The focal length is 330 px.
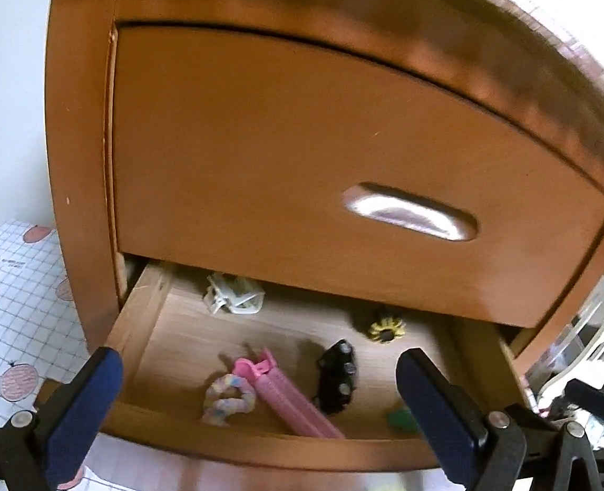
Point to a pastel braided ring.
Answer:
(228, 398)

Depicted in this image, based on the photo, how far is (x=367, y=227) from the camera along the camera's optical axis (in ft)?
0.621

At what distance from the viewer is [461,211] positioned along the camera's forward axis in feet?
0.602

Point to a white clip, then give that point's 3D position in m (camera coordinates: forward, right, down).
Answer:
[233, 299], at (0.306, -0.066, 0.052)

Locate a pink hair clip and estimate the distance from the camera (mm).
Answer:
(286, 400), 235 mm

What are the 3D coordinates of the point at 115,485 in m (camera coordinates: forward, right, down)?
(0.239, -0.195, 0.268)

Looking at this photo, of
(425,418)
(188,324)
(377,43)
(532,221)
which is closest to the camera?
(425,418)

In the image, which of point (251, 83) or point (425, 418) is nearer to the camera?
point (425, 418)

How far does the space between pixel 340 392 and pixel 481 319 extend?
133 mm

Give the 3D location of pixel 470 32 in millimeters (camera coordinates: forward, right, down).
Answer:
(124, 91, -108)

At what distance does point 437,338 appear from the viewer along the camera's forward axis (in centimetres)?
35.4

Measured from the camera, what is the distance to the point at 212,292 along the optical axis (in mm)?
313

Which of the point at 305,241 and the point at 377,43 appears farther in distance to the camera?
the point at 305,241

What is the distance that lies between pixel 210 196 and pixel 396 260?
12.1 cm

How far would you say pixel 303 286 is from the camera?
8.40 inches

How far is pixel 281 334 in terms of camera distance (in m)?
0.309

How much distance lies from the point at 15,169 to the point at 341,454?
2.454 feet

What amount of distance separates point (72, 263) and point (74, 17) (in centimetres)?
18.1

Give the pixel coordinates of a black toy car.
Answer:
[335, 378]

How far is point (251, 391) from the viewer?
0.237 meters

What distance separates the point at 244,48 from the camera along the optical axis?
134 millimetres
